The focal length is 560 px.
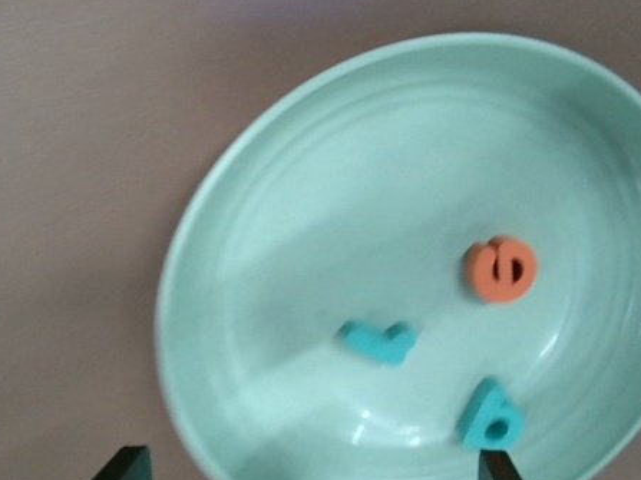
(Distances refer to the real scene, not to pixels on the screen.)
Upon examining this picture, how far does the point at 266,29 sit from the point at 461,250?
10.2 cm

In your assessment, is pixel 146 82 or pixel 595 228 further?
pixel 595 228

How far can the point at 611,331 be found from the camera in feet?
0.72

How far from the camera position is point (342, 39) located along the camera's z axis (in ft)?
0.60

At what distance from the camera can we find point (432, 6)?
0.598ft

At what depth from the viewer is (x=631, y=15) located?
0.624 feet

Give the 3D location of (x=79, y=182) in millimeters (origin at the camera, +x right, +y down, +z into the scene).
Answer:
(-79, -19, 188)

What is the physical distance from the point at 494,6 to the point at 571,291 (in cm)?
11.2

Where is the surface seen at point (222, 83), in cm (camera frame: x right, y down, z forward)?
(-3.1, -5.0, 18.3)

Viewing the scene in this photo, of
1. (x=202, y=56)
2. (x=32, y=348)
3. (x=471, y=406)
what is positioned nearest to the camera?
(x=202, y=56)

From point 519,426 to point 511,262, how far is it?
76 mm

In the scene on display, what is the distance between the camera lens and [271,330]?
204 millimetres

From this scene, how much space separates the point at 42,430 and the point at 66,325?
4.7 cm

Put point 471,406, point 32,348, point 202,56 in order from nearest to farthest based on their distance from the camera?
point 202,56 → point 32,348 → point 471,406

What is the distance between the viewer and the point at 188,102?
183 mm

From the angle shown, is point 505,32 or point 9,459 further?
point 9,459

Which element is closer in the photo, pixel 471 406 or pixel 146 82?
pixel 146 82

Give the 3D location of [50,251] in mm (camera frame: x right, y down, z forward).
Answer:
(-91, 4, 194)

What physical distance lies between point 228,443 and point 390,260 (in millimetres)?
90

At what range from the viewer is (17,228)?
190mm

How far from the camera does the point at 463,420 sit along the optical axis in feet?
0.75

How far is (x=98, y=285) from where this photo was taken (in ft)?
0.66

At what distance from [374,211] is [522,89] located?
0.208 feet
